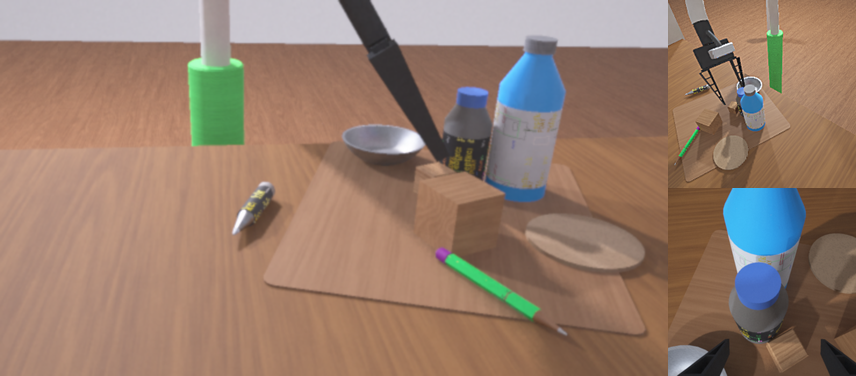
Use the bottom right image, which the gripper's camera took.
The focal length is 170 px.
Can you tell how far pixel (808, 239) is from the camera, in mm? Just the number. 267
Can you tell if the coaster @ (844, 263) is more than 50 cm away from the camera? No.
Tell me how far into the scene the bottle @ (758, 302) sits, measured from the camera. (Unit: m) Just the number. 0.107
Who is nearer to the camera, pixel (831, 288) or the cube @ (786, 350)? cube @ (786, 350)
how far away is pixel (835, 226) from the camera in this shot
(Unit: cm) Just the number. 28.0
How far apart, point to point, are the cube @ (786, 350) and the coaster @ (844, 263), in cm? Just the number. 15.0
